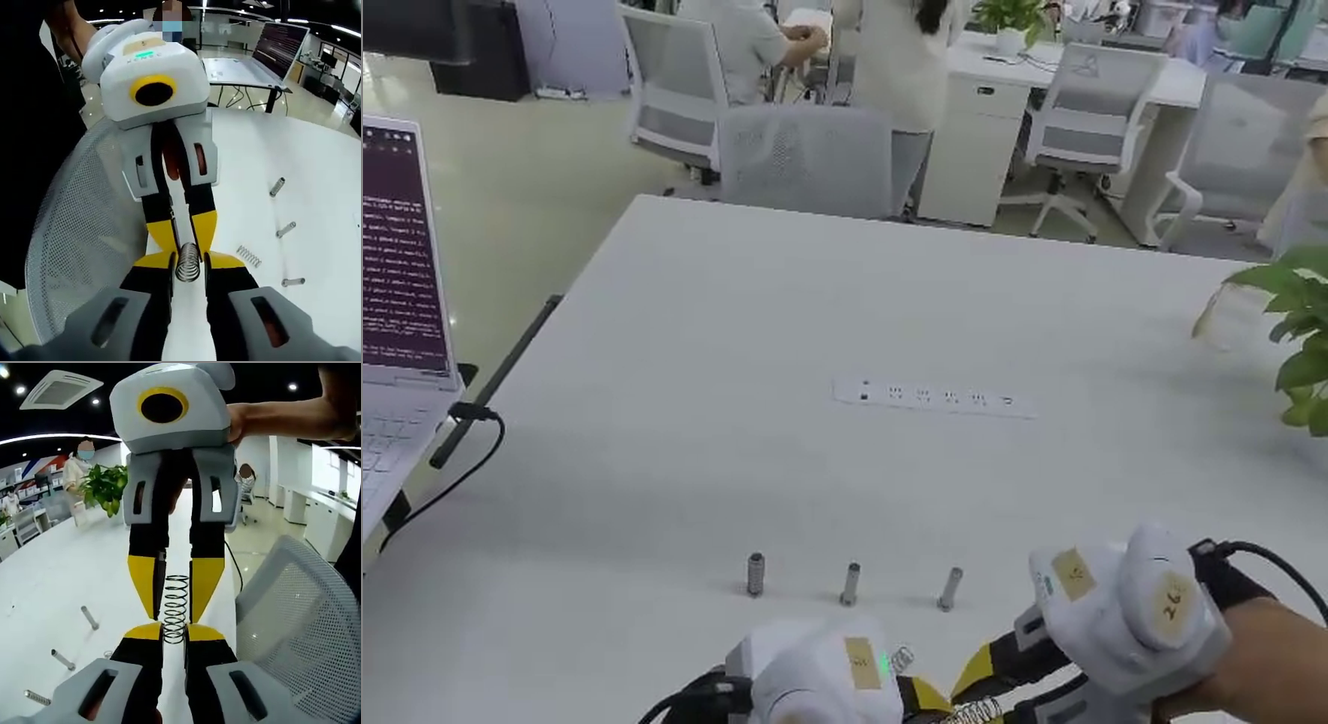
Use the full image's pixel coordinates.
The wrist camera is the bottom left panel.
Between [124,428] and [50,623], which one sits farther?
[50,623]

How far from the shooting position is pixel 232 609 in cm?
28.7

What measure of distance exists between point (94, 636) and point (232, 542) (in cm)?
237.2

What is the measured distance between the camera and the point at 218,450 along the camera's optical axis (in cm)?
10.1

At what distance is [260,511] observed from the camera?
12.754ft

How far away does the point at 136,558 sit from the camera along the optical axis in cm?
10.5

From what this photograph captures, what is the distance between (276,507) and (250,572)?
375.3cm

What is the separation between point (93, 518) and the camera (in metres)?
0.972

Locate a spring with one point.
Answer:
(175,610)

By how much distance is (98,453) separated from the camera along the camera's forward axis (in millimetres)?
5035

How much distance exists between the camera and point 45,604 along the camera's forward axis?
0.281 meters

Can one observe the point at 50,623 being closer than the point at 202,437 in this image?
No

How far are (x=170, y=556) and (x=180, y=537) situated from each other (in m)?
0.143

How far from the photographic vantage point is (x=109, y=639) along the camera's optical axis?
0.747 feet

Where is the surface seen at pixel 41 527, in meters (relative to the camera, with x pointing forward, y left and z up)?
(2.173, 2.643, 0.350)

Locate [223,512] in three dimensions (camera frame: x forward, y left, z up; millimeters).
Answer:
(99, -28, 20)

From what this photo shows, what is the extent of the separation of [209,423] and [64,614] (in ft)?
1.363

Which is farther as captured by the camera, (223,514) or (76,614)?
(76,614)
